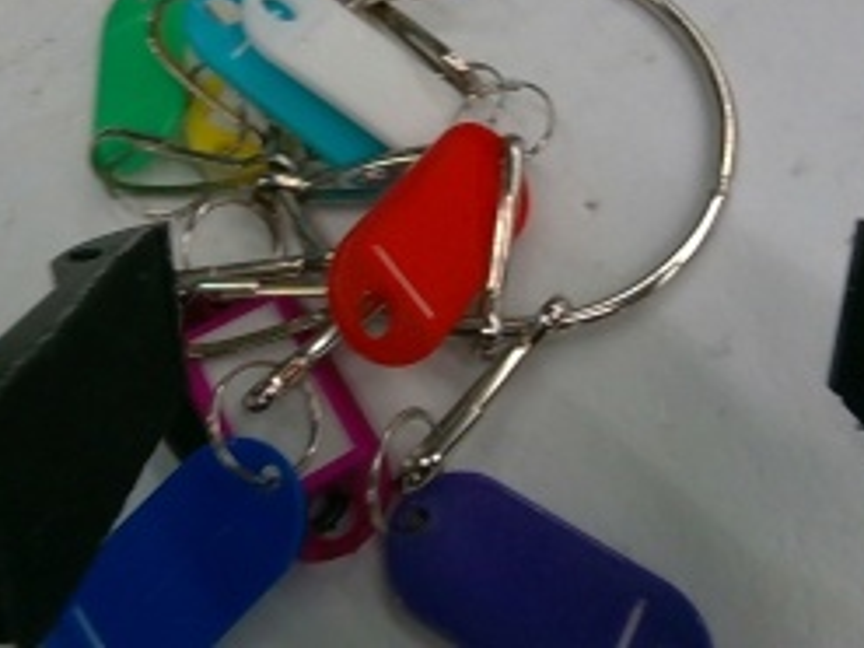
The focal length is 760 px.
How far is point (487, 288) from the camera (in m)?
0.121
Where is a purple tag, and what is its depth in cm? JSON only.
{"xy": [505, 579], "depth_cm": 10.5}
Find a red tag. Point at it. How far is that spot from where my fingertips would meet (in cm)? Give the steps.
Where the fingertips would meet: pixel (486, 271), depth ≈ 11.2 cm
Red tag: pixel (407, 271), depth ≈ 11.0 cm
Forward = object depth - fingertip depth = 11.0 - 11.2 = -0.2 cm
Right of the fingertips ≈ -1.1 cm
Down from the fingertips ≈ 0.0 cm
Total distance = sqrt(forward^2 + right^2 + down^2) = sqrt((-0.2)^2 + (-1.1)^2 + 0.0^2) = 1.1 cm
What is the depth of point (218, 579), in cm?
10.0
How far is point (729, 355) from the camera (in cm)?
12.2
